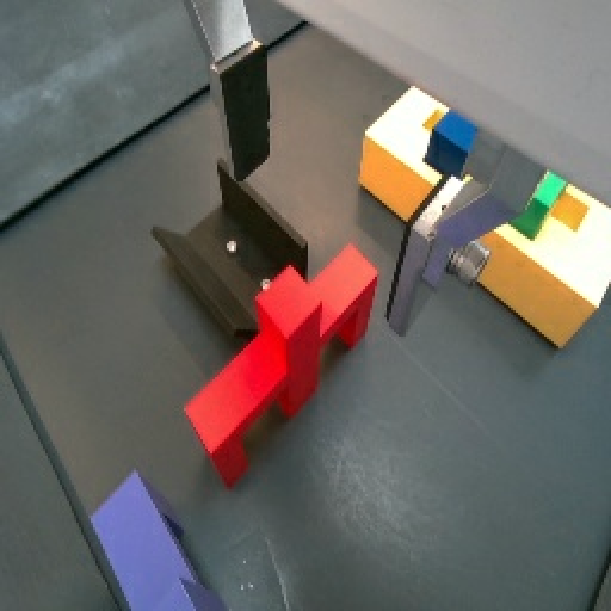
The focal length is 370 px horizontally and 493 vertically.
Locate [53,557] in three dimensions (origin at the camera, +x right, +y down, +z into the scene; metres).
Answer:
(-0.161, 0.124, 0.242)

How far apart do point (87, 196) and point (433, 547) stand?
43.3cm

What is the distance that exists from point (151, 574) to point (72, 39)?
1.457 feet

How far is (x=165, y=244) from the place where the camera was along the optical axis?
1.109ft

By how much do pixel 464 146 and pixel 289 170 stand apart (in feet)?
0.626

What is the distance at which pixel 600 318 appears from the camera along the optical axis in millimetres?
345

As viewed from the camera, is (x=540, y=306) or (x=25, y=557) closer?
(x=25, y=557)

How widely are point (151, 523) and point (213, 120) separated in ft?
1.254

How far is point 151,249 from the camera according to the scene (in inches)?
15.20

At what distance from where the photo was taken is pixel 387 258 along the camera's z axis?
0.377 meters

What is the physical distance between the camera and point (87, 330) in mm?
345

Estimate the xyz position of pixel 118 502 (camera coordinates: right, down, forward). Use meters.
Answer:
(-0.105, 0.086, 0.215)

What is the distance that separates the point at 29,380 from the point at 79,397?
0.050m

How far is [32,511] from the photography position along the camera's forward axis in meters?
0.253

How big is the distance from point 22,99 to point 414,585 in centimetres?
51.5

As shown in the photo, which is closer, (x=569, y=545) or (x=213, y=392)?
(x=213, y=392)

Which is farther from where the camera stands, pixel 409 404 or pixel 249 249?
pixel 249 249

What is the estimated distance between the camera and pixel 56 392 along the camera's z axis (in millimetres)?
319

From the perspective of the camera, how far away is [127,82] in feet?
1.477

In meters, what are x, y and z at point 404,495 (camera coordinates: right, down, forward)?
(0.080, 0.108, 0.281)

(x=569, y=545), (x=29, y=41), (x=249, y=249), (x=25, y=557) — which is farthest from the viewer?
(x=29, y=41)

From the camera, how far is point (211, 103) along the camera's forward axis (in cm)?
49.3

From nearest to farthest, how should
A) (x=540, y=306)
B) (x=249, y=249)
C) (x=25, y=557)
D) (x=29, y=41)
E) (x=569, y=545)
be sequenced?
(x=25, y=557) → (x=569, y=545) → (x=540, y=306) → (x=249, y=249) → (x=29, y=41)
